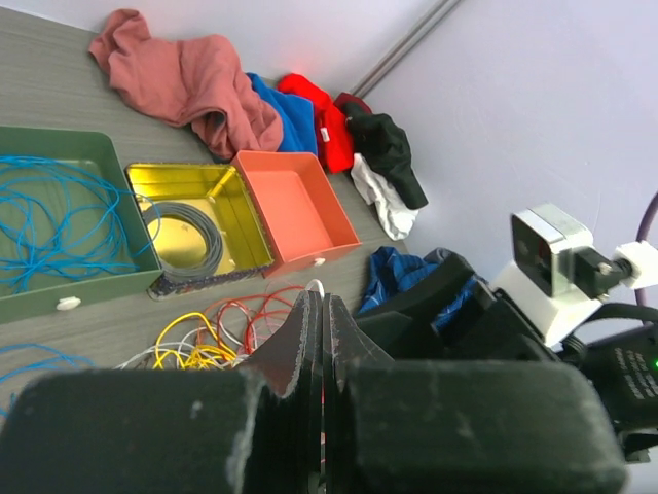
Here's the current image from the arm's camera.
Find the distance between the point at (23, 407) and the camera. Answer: 3.2 centimetres
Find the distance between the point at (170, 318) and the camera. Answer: 49.9 centimetres
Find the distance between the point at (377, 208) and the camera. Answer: 88.0 centimetres
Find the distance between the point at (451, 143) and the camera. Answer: 89.3 centimetres
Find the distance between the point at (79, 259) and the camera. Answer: 45.9 centimetres
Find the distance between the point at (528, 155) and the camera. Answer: 78.9 centimetres
